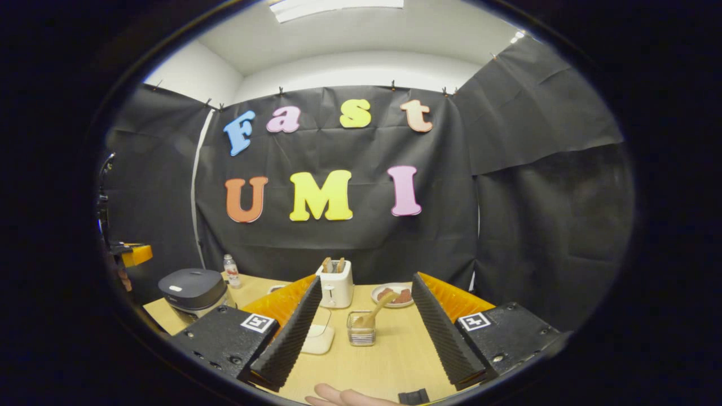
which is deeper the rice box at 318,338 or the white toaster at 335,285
The white toaster is the farther one.
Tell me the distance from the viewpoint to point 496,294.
Estimated at 68.2 cm.
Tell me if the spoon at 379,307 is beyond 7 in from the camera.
yes
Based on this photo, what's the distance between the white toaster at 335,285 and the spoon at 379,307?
I get 23.0 cm.
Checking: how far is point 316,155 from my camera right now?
Close to 100.7 cm.
